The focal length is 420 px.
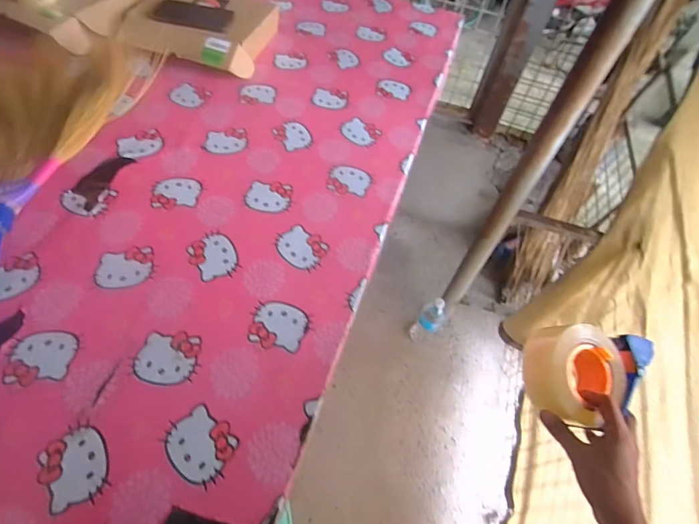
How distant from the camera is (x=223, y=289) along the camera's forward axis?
2.136 feet

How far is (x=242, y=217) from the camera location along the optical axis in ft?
2.40

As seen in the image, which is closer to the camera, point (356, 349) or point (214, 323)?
point (214, 323)

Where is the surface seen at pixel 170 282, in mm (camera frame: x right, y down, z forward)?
(-278, 30, 651)

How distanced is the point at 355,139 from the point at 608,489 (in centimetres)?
70.6

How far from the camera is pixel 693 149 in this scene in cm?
93.5

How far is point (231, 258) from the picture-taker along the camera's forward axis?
2.239 ft

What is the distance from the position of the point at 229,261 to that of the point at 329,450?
0.92 m

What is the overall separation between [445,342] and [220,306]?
1197mm

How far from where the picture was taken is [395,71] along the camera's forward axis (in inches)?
41.26

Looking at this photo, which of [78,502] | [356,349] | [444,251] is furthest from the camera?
[444,251]

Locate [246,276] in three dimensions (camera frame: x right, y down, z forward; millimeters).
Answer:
(-164, 21, 669)

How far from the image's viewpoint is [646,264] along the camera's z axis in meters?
1.02

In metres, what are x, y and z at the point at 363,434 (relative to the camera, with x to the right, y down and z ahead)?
(0.042, 0.560, 1.402)

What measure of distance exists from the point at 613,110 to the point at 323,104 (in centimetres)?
90.8

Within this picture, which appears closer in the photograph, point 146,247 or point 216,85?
point 146,247

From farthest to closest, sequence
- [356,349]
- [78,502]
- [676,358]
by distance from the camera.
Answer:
1. [356,349]
2. [676,358]
3. [78,502]

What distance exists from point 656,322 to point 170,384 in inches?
37.33

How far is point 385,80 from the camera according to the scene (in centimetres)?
101.5

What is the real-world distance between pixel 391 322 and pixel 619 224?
814 millimetres

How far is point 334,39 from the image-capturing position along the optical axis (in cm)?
111.0

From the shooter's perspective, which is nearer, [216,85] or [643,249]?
[216,85]

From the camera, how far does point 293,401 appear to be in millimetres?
569
